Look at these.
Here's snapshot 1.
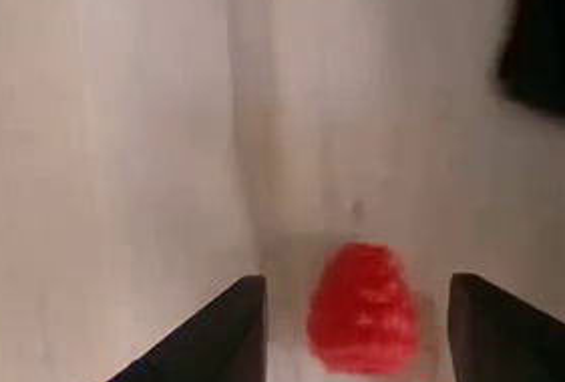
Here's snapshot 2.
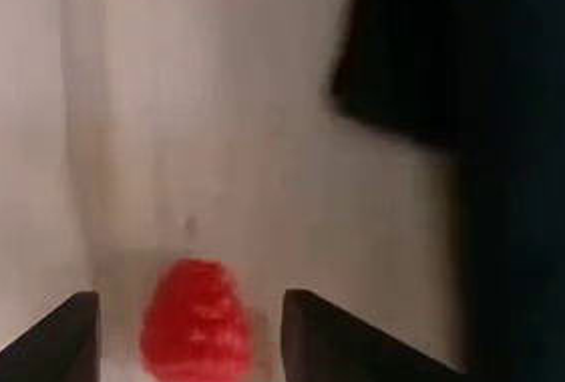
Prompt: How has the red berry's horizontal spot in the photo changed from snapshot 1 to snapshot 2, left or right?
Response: left

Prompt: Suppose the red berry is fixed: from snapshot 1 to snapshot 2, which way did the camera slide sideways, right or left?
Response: right

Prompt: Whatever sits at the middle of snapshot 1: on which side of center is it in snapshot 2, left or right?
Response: left

